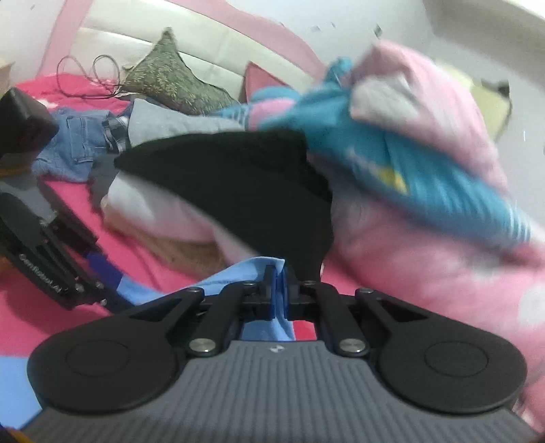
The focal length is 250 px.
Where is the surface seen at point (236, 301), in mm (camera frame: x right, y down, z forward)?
(-14, 26, 85)

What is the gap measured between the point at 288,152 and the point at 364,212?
0.503 ft

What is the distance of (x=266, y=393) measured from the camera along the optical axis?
1.71 inches

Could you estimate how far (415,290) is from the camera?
13.19 inches

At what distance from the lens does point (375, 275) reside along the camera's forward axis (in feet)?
1.192

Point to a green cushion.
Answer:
[170, 82]

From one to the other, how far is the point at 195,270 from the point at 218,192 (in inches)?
3.66

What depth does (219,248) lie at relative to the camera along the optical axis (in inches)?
10.45

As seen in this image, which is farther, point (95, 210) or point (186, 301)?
point (95, 210)

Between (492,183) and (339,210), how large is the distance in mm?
258

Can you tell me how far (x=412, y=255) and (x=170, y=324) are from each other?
37.1 centimetres

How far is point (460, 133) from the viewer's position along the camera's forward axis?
0.857 feet

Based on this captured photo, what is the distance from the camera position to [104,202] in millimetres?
259

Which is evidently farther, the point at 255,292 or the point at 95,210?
the point at 95,210

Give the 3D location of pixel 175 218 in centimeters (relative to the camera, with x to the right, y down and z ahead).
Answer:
(-10.7, -0.7, 25.0)

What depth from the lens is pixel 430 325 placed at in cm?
6.0

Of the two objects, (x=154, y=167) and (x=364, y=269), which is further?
(x=364, y=269)

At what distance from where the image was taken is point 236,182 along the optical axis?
271 millimetres
